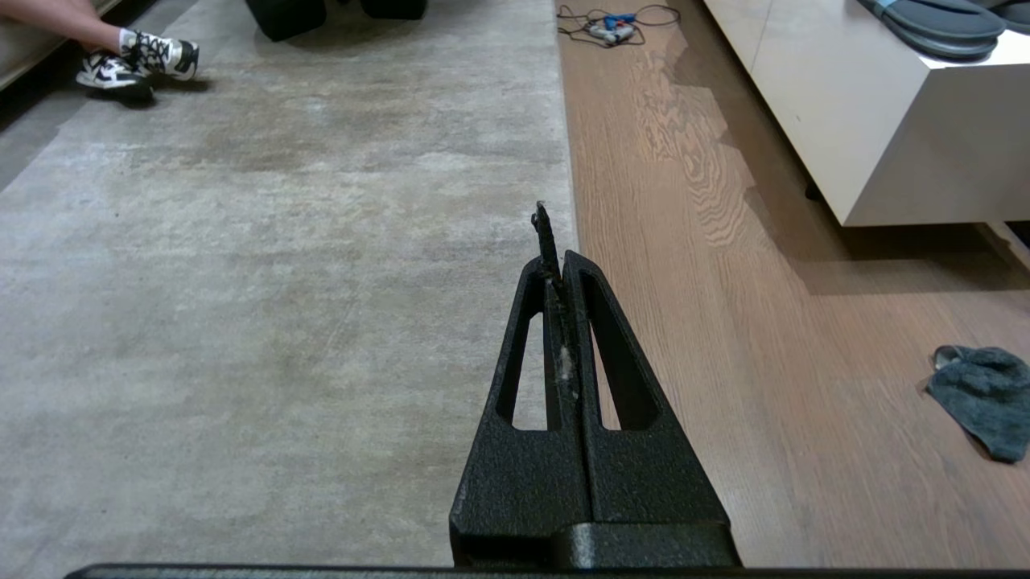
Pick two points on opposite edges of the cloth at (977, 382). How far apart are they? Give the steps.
True size: about 15.1 cm
Edges: (977, 347), (977, 441)
Size in pixels = 441 - 347 = 94 px
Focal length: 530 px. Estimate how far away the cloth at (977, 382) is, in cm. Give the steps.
Distance = focal length * true size / size in pixels = 530 * 15.1 / 94 = 85.1 cm
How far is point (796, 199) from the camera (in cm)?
116.3
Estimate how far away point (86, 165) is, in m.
1.344
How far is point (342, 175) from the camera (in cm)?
127.5
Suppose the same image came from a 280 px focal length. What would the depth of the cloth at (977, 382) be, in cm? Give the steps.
Distance = focal length * true size / size in pixels = 280 * 15.1 / 94 = 45.0 cm
